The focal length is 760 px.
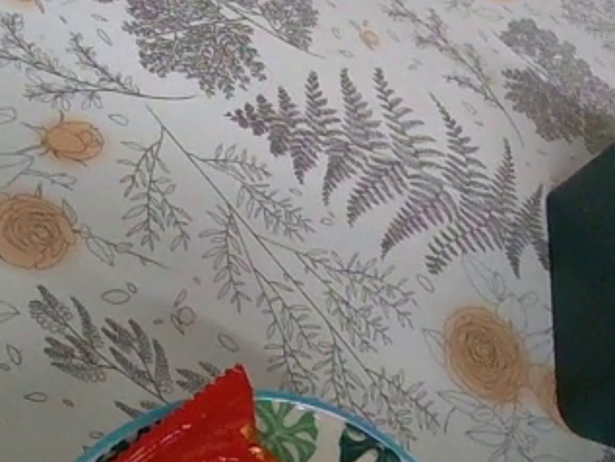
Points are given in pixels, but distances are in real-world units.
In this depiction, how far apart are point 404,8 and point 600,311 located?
0.603 feet

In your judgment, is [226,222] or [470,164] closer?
[226,222]

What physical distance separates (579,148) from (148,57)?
228 mm

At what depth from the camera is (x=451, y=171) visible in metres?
0.342

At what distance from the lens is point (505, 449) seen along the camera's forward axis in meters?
0.281

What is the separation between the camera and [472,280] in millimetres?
315

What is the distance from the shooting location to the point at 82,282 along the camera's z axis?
0.240 metres

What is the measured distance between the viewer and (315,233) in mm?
290

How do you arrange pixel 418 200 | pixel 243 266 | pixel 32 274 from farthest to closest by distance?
1. pixel 418 200
2. pixel 243 266
3. pixel 32 274

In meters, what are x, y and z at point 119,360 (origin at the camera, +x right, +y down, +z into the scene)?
(-0.058, 0.040, 0.233)

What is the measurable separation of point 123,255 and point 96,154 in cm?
4.0

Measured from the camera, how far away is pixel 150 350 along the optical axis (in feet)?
0.785

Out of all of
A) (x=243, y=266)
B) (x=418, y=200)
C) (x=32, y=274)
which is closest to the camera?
(x=32, y=274)

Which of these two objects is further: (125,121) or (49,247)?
(125,121)

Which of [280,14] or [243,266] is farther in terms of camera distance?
[280,14]

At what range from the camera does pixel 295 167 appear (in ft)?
0.993

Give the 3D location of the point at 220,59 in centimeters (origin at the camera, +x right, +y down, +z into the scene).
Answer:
(-3.6, -7.1, 31.4)

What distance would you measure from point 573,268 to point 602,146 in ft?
0.368

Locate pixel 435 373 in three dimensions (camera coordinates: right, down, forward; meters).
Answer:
(0.048, 0.053, 0.284)

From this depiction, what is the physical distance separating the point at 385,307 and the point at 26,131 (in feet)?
0.473

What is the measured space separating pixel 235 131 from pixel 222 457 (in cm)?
15.3

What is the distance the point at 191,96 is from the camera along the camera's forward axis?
0.297 m

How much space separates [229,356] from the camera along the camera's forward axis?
25.0 cm
